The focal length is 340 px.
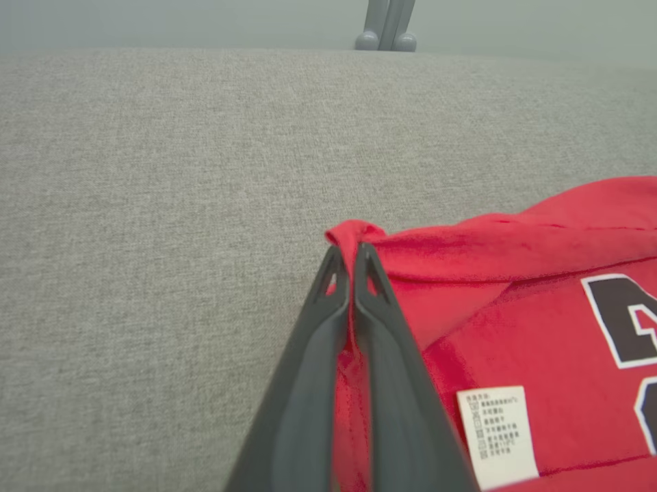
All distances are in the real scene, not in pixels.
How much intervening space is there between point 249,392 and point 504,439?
0.095m

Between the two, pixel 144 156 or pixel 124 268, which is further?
pixel 144 156

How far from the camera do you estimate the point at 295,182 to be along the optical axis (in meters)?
0.175

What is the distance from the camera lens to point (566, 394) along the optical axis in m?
0.135

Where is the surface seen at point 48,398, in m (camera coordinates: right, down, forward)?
(-0.098, 0.054, 0.118)

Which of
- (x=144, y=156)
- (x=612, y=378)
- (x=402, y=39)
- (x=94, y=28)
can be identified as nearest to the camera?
(x=612, y=378)

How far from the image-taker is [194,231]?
0.509ft

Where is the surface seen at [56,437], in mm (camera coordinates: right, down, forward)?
(-91, 65, 112)

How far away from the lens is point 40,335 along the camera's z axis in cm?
12.7

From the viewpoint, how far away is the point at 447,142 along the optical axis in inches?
8.14

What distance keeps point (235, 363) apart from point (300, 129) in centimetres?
13.5

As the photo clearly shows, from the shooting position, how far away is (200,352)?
0.130 m

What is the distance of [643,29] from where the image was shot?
586 millimetres

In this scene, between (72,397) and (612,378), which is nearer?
(72,397)

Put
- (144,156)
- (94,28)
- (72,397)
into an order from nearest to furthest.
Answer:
(72,397)
(144,156)
(94,28)

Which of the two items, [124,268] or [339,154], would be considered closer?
[124,268]

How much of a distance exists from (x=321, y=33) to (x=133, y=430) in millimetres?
571

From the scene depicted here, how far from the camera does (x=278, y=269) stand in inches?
5.88

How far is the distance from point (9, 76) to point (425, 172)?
0.268m

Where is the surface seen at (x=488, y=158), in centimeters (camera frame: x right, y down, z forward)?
(10.1, -5.5, 20.3)

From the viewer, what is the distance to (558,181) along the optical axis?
19.9cm

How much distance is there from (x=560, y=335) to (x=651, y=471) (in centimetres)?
5.9

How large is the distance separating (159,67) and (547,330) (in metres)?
0.275
